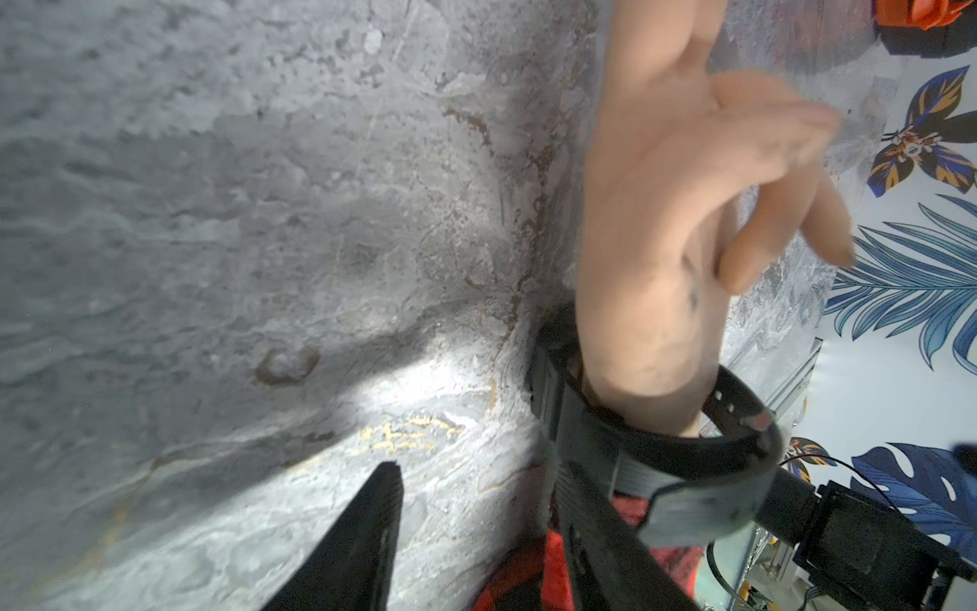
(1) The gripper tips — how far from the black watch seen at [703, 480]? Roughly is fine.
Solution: about 7 cm
